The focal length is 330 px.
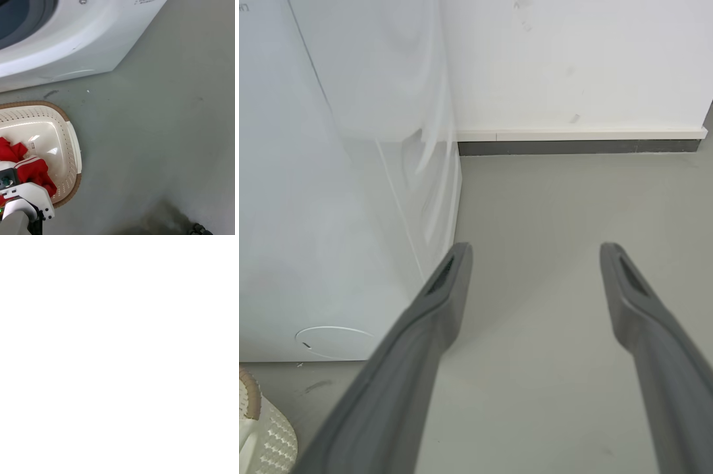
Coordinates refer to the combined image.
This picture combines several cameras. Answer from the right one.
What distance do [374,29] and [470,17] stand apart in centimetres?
49.5

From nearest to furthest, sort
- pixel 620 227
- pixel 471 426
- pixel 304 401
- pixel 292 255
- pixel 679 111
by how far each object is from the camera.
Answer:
1. pixel 292 255
2. pixel 471 426
3. pixel 304 401
4. pixel 620 227
5. pixel 679 111

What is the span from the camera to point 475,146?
921mm

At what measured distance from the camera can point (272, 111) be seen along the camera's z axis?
0.225m

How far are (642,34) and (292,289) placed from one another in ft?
2.632

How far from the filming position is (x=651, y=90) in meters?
0.740

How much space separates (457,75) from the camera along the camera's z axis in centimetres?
79.0

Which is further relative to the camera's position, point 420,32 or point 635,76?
point 635,76

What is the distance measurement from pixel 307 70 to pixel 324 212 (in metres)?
0.116

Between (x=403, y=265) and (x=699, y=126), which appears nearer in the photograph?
(x=403, y=265)

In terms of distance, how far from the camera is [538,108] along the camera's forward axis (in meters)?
0.817

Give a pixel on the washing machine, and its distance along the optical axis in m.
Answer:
[276, 197], 0.279 m

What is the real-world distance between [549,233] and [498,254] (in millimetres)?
125

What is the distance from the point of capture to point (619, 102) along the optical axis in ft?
2.530

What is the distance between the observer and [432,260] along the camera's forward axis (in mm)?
492

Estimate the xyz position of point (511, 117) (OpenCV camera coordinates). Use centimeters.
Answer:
(9.2, -31.3, 84.7)

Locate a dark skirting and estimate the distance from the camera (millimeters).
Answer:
[579, 145], 869 millimeters

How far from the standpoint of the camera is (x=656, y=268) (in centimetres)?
59.6

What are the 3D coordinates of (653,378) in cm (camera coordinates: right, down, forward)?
(3.9, 3.2, 6.7)
